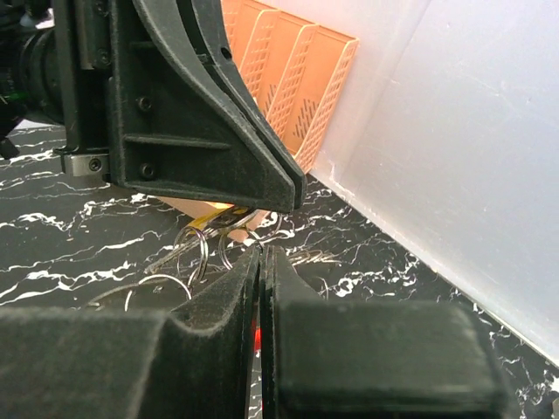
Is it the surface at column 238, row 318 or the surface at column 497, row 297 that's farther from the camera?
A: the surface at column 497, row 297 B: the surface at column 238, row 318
A
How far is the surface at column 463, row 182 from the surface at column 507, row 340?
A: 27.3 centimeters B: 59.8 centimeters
B
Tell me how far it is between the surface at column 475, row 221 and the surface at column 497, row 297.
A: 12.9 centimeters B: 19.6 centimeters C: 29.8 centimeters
A
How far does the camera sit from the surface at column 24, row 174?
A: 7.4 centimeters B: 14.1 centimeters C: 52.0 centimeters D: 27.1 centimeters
C
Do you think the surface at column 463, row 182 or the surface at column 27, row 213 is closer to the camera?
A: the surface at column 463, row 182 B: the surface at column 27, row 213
B
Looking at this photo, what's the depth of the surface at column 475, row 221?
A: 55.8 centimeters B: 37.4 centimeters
A
